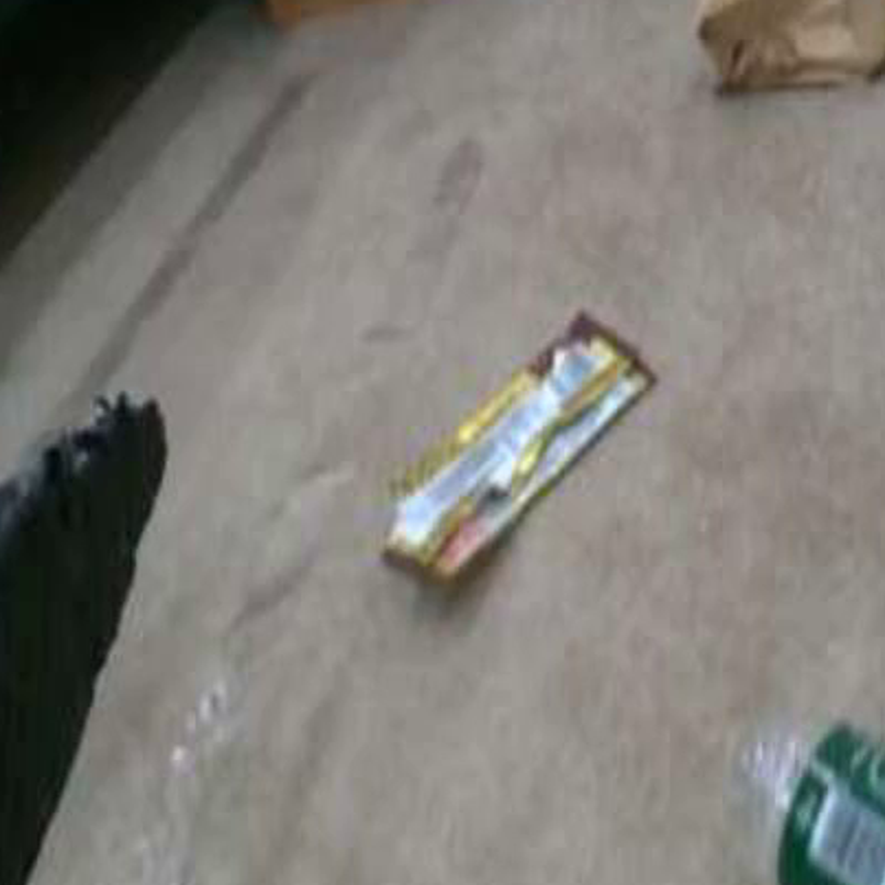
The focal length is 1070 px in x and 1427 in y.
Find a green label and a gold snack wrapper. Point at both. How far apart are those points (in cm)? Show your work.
Green label: pixel (866, 824), depth ≈ 38.8 cm
Gold snack wrapper: pixel (464, 495), depth ≈ 66.0 cm
Offset across the image ≈ 17.9 cm
Depth offset = 66.0 - 38.8 = 27.2 cm
Distance = √(offset across the image² + depth offset²) = √(17.9² + 27.2²) = 32.6 cm
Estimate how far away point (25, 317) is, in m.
1.152
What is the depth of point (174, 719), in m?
0.666
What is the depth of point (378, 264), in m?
0.937
